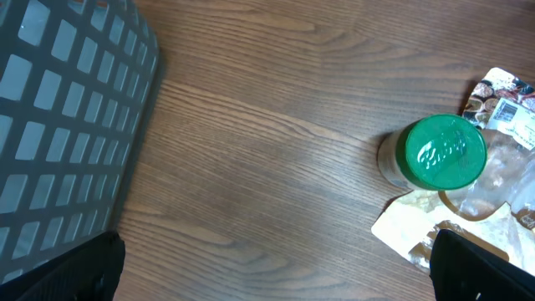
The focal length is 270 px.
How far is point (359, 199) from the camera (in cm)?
30.9
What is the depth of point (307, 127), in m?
0.33
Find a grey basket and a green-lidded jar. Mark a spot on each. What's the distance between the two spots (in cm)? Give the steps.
Grey basket: pixel (78, 45), depth ≈ 19.8 cm
Green-lidded jar: pixel (431, 155), depth ≈ 22.5 cm
Gap in the image plane ≈ 28.8 cm
Depth gap = 22.5 − 19.8 = 2.7 cm
Total distance = √(gap in the image plane² + depth gap²) = √(28.8² + 2.7²) = 28.9 cm
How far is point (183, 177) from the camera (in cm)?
33.7
